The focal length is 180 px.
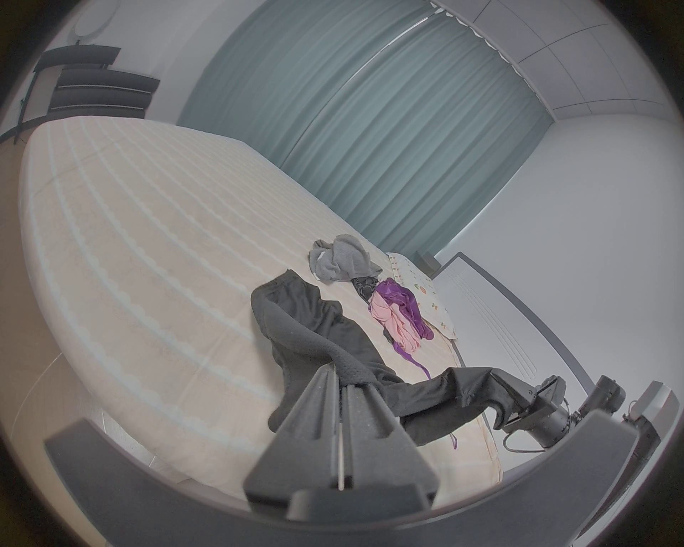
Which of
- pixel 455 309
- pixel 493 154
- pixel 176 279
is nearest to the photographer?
pixel 176 279

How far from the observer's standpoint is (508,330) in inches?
26.89

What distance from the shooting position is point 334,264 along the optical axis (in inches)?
20.66

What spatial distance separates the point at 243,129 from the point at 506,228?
96.83 inches

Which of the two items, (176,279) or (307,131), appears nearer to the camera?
(176,279)

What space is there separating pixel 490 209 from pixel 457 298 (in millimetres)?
991

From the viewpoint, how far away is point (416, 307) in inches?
22.97

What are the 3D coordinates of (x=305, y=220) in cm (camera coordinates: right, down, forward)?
(-16.0, -23.9, 80.1)

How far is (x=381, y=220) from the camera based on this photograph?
5.460 feet

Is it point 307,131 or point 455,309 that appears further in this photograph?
point 307,131

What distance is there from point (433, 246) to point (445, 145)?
96.1 centimetres

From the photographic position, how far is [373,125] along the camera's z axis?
4.275 feet

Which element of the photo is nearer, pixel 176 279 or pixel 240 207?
pixel 176 279

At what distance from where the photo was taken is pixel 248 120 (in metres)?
1.349

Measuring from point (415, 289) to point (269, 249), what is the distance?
741mm

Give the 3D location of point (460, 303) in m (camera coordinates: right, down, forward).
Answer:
(0.770, 0.196, 1.061)

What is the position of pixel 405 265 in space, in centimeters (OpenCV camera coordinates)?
(43.5, -5.3, 120.8)

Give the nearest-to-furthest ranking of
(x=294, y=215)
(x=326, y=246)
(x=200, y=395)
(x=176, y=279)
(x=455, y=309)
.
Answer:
(x=200, y=395)
(x=176, y=279)
(x=326, y=246)
(x=294, y=215)
(x=455, y=309)

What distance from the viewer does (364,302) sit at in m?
0.616

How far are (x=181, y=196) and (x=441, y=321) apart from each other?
1192 millimetres

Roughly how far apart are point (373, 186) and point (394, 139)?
0.456 meters

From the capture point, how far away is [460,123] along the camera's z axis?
45.95 inches

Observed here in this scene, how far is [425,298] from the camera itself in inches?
35.74
